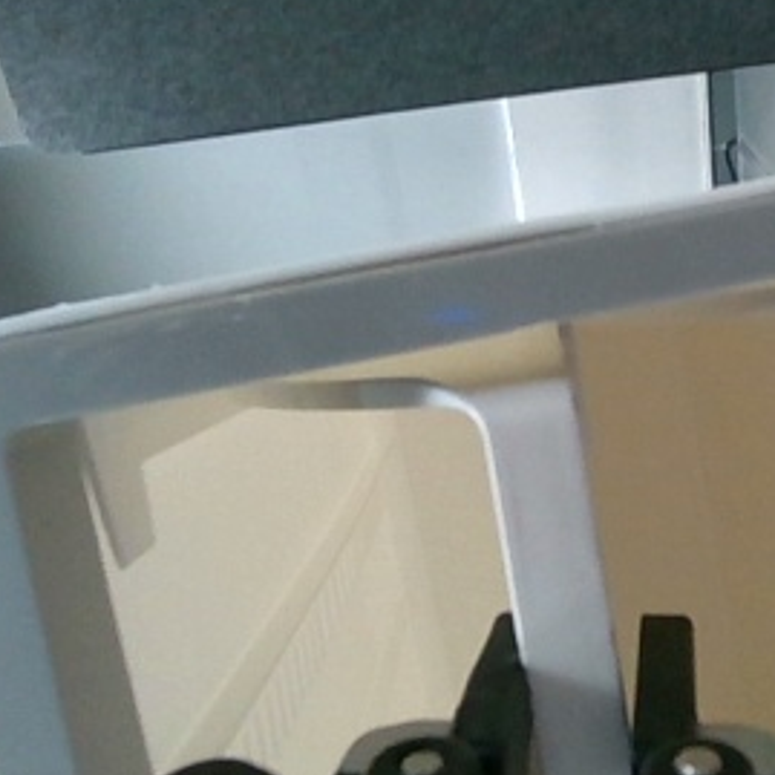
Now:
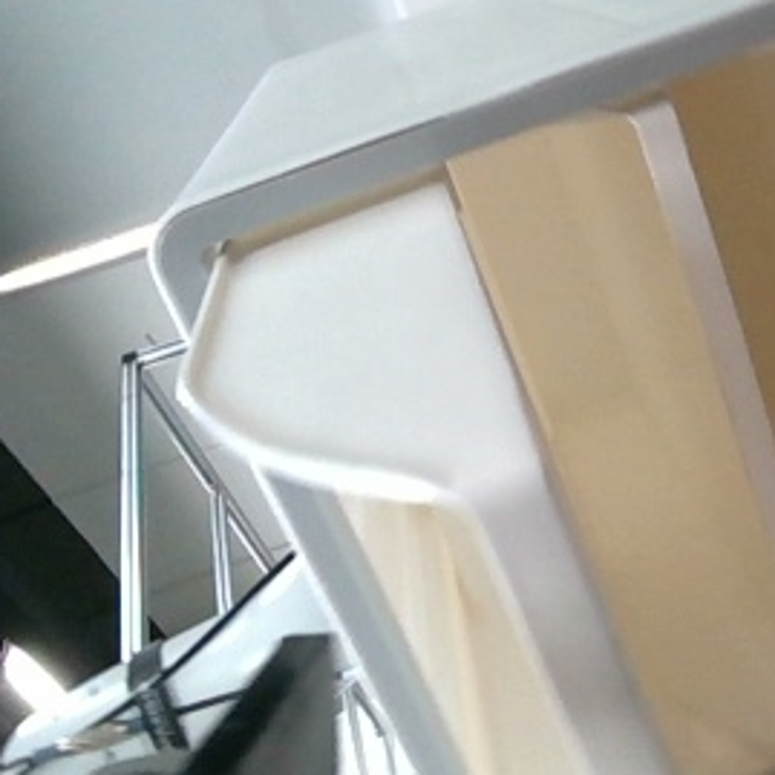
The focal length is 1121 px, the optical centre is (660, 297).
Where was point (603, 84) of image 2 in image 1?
out of view
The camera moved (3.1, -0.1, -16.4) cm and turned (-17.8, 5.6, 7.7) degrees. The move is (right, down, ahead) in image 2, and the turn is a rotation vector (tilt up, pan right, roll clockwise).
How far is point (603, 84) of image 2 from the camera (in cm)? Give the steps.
In image 1: out of view, so can't triangulate
Estimated depth ≈ 29.6 cm
